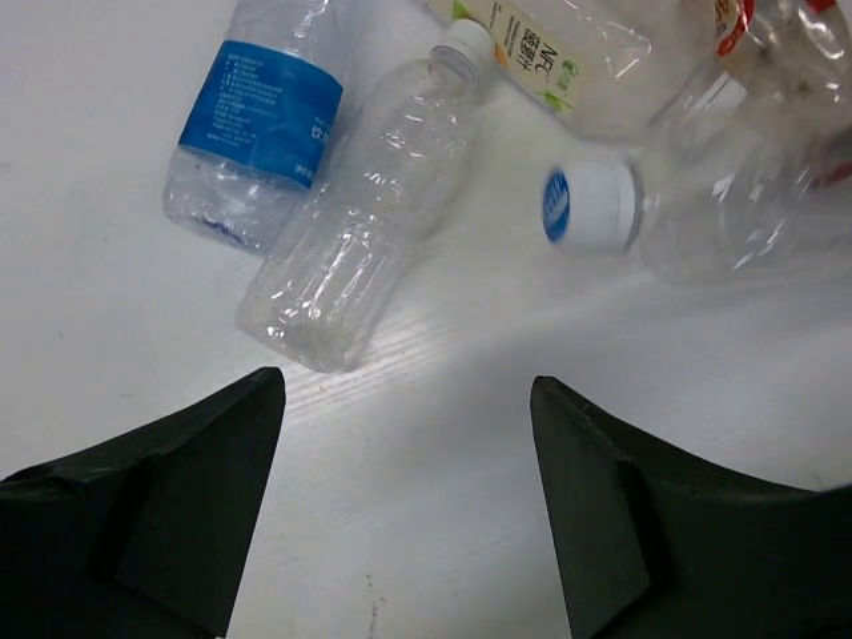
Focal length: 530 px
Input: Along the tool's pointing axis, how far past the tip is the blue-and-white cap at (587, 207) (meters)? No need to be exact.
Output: 0.14 m
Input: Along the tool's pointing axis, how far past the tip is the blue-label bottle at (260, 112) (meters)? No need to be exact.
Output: 0.18 m
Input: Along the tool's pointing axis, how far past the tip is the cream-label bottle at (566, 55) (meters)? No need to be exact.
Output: 0.20 m
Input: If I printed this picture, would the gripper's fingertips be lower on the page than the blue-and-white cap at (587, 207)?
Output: yes
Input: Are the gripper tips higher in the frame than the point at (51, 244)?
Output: no
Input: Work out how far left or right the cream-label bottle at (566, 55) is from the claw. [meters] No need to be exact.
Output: 0.08 m right
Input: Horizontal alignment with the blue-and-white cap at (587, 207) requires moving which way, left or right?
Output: right
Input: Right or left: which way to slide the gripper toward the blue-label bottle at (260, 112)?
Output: left
